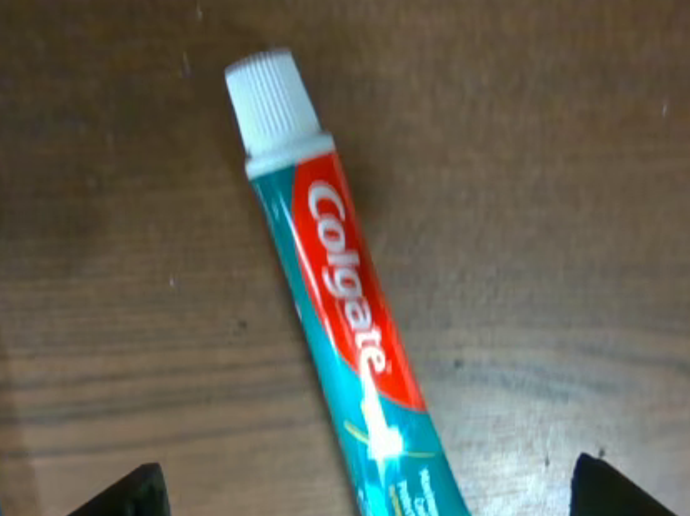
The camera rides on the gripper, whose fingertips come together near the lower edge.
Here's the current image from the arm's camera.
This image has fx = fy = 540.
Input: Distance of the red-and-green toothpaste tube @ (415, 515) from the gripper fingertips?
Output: approximately 62 millimeters
